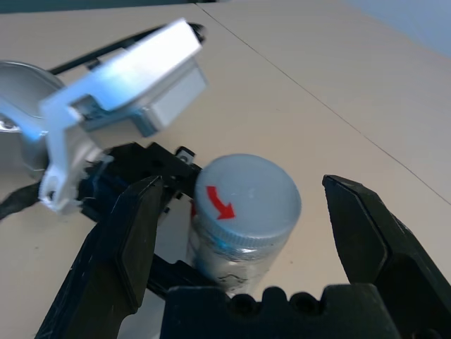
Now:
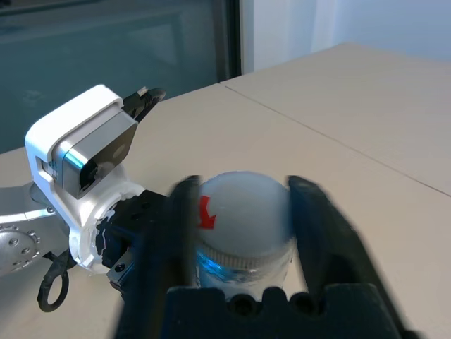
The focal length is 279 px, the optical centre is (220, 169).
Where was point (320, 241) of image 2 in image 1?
on the gripper
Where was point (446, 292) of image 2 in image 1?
hidden
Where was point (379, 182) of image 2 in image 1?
[346, 143]
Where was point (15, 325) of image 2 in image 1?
out of view
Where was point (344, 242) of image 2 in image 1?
on the gripper
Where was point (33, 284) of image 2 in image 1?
out of view
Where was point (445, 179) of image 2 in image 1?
[402, 151]
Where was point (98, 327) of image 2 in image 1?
[28, 254]
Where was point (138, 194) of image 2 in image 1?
moved
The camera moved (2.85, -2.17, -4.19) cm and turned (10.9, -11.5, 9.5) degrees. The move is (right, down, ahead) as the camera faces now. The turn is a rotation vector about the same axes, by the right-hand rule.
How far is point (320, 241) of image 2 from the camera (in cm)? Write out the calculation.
Same point in image 1: it moves with the camera, so can't triangulate
Depth ~ 8.8 cm
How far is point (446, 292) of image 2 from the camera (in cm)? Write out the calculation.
Same point in image 1: hidden, so can't triangulate
Depth ~ 30.0 cm
